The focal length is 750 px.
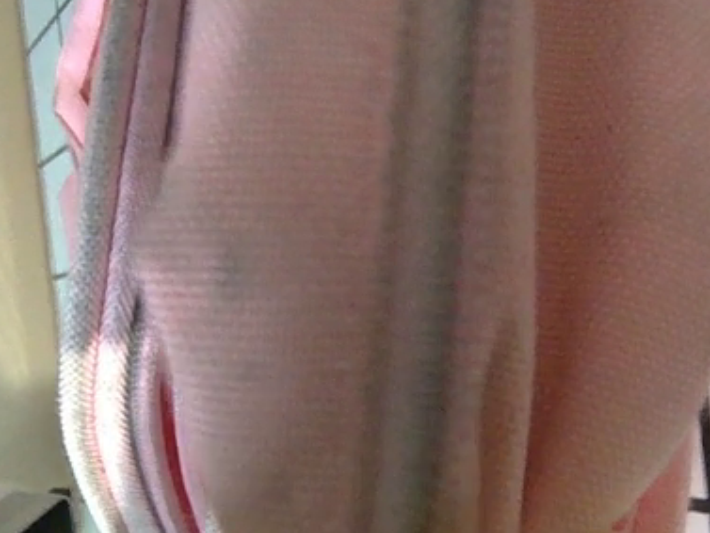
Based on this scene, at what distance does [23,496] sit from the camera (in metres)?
0.291

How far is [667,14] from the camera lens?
0.243 ft

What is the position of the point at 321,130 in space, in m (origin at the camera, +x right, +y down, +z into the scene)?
(-0.003, -0.011, 0.063)

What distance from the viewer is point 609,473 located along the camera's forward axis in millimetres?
66

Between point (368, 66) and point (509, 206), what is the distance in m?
0.017

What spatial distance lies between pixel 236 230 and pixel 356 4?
2.2 centimetres

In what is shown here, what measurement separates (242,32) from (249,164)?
1.2 centimetres

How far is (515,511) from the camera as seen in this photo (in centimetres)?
6.1

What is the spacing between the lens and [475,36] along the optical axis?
2.39 inches

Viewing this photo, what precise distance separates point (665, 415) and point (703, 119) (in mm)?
30

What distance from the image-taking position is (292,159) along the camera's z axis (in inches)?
2.48

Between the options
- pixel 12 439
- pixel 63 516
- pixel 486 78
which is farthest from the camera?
pixel 12 439

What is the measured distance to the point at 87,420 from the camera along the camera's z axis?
85 millimetres

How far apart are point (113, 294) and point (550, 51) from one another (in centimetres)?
5.1

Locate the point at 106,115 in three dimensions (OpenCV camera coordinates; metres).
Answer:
(-0.025, -0.015, 0.076)

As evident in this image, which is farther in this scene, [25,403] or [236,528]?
[25,403]

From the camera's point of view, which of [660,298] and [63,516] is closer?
[660,298]

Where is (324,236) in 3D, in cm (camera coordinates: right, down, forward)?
(-0.2, -0.2, 6.2)

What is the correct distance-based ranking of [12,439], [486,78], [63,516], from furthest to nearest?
[12,439] > [63,516] > [486,78]

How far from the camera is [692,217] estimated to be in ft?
0.235

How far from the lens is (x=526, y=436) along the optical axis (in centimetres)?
6.2
